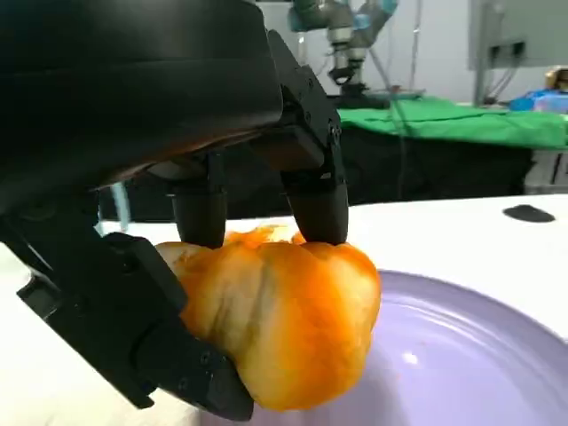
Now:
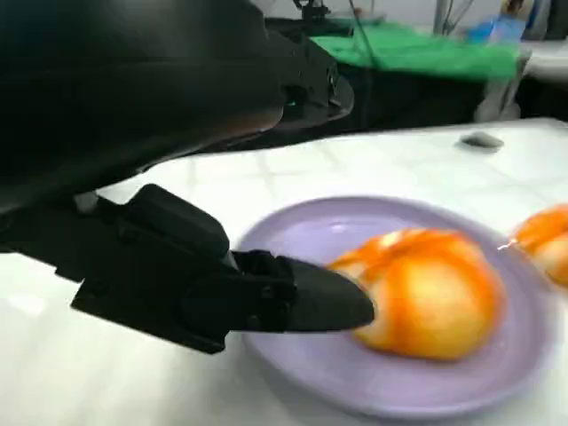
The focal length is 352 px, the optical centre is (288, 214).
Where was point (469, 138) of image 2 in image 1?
[516, 210]
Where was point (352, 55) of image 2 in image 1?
[386, 124]
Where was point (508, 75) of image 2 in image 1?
[557, 143]
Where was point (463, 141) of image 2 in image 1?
[508, 213]
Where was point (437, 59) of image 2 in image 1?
[477, 128]
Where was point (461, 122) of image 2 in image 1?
[506, 192]
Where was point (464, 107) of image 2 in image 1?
[511, 178]
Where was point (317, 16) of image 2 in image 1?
[354, 92]
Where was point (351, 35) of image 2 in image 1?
[387, 108]
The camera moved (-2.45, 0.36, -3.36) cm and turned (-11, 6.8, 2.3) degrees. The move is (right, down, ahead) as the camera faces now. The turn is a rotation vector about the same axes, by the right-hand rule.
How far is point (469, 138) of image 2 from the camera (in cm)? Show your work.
Same point in image 1: (516, 210)
Lens distortion: small
Without the rotation = (516, 210) rotated by (11, -6.8, -2.3) degrees = (463, 136)
Parallax in x = 463 - 469 = -6 px, too small to triangulate
Depth ~ 55.4 cm
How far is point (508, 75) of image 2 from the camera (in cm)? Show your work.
Same point in image 1: (557, 143)
Lens distortion: small
Without the rotation = (557, 143) rotated by (11, -6.8, -2.3) degrees = (505, 68)
Parallax in y = 68 - 75 = -7 px, too small to triangulate
Depth ~ 73.8 cm
